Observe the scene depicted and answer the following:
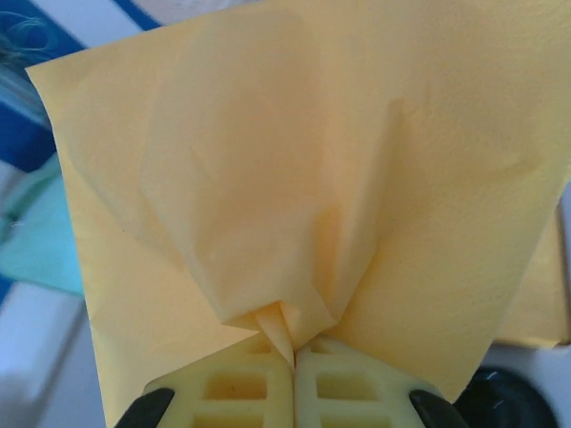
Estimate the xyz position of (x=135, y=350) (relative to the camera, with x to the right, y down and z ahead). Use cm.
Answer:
(-5.5, 5.0, 13.7)

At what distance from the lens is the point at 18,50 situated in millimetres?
590

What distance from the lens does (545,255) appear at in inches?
14.62

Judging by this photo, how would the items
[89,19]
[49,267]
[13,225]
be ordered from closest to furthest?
[89,19], [13,225], [49,267]

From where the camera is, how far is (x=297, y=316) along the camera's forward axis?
0.282 ft

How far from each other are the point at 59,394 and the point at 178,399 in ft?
2.754

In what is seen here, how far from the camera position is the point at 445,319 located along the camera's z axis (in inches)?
4.19

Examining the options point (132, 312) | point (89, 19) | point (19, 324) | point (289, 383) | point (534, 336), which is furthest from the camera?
point (19, 324)

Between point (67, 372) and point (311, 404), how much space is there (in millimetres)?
849

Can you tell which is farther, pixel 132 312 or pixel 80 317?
pixel 80 317

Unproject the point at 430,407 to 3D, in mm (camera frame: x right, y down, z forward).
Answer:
(23, 31, 59)

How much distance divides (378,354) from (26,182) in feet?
2.272

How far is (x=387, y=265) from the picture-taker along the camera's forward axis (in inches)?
4.22

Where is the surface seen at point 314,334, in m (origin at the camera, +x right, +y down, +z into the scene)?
(0.007, 0.028, 0.087)

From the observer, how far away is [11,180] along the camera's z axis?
2.331ft

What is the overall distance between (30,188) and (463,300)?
68.5cm

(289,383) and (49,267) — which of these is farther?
(49,267)

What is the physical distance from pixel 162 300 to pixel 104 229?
0.126 feet

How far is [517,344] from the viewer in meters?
0.351

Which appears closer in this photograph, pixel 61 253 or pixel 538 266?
pixel 538 266

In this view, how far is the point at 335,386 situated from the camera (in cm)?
7.2

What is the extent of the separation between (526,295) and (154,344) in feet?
1.209

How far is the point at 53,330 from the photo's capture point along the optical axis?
0.794 metres
